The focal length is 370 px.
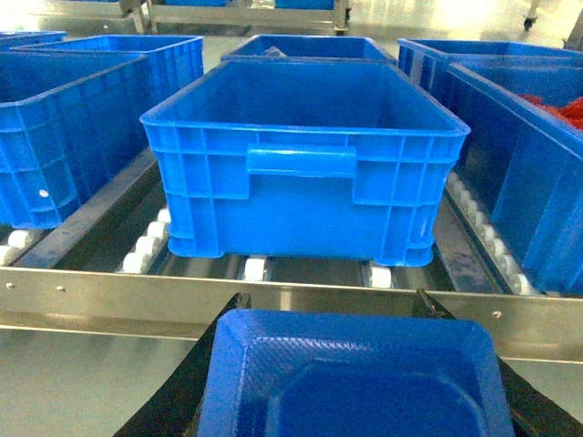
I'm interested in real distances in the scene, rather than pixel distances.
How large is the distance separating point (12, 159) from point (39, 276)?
0.145m

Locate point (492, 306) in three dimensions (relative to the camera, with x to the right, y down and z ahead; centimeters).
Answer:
(19.3, 8.0, 36.9)

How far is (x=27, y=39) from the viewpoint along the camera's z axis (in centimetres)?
99.2

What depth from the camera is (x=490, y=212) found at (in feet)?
1.743

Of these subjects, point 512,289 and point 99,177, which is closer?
point 512,289

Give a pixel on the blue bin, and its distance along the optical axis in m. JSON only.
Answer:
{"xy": [301, 174], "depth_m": 0.347}

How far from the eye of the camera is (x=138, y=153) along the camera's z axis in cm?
70.2

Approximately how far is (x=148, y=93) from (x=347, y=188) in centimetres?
58.7

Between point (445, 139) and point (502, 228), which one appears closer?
point (445, 139)

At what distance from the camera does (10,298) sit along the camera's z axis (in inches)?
15.91

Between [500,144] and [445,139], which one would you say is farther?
[500,144]

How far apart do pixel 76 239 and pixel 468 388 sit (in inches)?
18.67

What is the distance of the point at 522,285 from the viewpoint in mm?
406

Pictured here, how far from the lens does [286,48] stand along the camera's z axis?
3.664 feet

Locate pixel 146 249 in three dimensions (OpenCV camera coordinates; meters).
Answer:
(-0.191, 0.028, 0.456)

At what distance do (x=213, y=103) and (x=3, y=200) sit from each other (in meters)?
0.305

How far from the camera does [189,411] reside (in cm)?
6.1

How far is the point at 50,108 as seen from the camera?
0.446 metres
